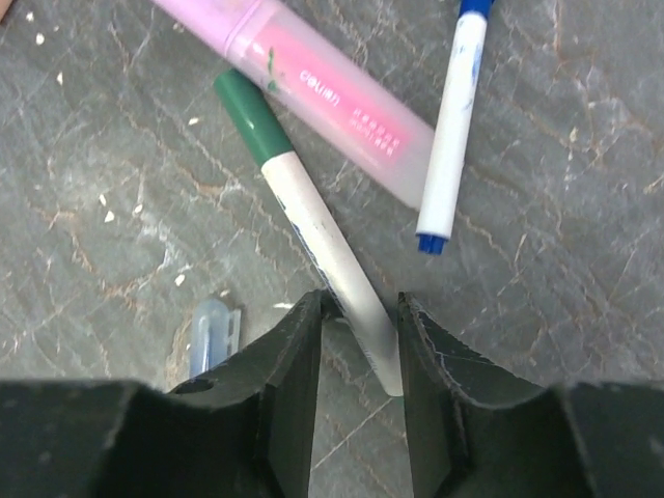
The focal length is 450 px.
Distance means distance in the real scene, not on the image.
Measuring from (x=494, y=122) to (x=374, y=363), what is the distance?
3.56 inches

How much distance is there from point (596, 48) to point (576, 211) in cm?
5.4

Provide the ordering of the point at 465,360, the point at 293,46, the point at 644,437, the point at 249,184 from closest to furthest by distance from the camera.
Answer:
the point at 644,437 < the point at 465,360 < the point at 293,46 < the point at 249,184

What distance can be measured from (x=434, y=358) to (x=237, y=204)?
0.091 meters

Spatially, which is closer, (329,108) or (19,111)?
(329,108)

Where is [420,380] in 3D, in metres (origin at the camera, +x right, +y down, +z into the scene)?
(0.016, 0.023, 0.078)

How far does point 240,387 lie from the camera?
0.074 metres

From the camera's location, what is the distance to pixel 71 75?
153 mm

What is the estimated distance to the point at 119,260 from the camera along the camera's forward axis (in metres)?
0.157

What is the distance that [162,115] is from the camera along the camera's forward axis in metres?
0.152

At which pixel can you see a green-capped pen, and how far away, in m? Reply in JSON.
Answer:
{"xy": [311, 224], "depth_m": 0.144}

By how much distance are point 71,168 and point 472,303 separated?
0.468ft

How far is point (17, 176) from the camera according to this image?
157 millimetres

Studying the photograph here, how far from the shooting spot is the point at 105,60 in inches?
5.97

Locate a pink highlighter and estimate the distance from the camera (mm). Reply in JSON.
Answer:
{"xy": [322, 88], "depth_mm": 132}

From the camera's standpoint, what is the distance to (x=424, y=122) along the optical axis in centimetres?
14.1

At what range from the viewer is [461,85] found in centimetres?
13.3

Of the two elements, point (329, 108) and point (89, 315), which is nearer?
point (329, 108)

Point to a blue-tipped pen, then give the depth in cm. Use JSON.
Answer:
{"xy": [452, 134], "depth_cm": 13.3}

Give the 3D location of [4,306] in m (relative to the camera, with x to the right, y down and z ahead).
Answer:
(-0.112, 0.020, 0.161)

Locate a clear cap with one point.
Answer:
[212,334]
